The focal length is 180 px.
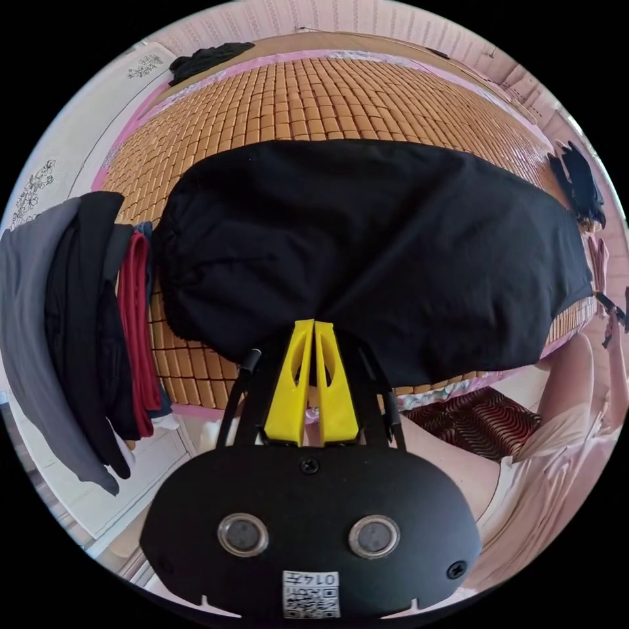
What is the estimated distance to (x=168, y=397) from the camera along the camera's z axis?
0.231 meters

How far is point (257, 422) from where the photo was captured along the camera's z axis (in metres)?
0.063

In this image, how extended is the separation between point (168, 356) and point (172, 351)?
0.014 metres

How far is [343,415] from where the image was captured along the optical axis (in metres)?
0.067

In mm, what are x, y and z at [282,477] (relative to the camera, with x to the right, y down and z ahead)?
(-10, 45, 42)

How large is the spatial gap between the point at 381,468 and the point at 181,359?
28.2 centimetres

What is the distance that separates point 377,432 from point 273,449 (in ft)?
0.124

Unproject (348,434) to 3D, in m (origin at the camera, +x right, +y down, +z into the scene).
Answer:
(0.012, 0.042, 0.060)

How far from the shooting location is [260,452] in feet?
0.158

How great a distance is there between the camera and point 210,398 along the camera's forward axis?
0.742ft

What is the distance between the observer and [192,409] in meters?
0.236

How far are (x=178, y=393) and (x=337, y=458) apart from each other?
0.297m

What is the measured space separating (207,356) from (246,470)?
0.714ft

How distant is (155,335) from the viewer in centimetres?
22.7

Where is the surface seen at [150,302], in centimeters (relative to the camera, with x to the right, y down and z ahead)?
(-26.4, -3.0, 22.3)

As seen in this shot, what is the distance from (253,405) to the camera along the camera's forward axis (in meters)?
0.068

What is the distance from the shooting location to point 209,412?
23.3cm

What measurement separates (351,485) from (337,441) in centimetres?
1.9
